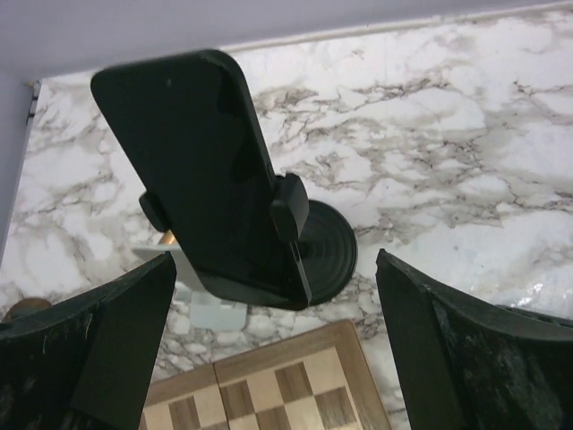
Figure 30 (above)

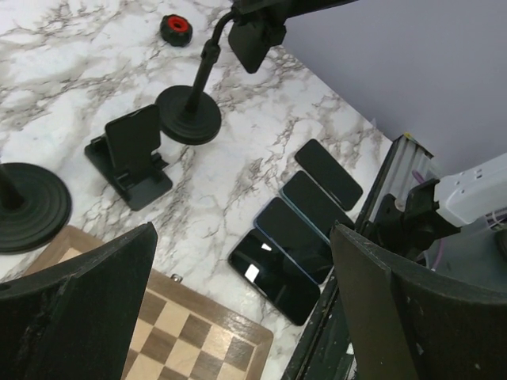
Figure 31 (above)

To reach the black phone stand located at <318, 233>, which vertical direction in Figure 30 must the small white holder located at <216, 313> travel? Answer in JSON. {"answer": "up"}
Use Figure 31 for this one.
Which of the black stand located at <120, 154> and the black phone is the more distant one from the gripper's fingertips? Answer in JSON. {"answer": "black phone"}
